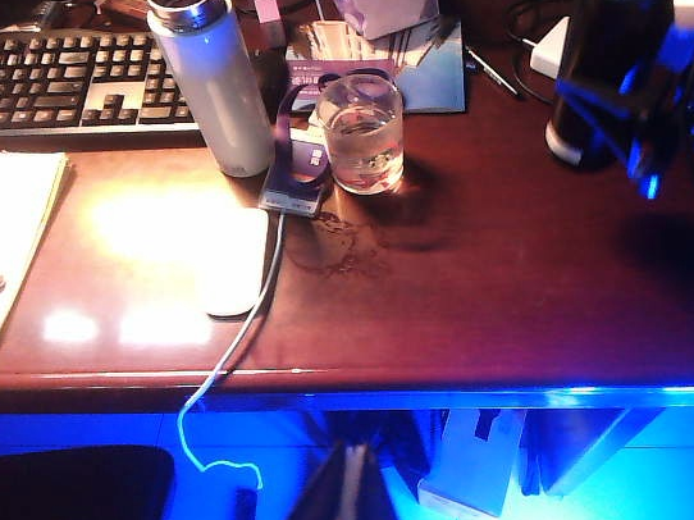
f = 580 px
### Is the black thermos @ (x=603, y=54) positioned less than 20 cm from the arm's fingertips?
no

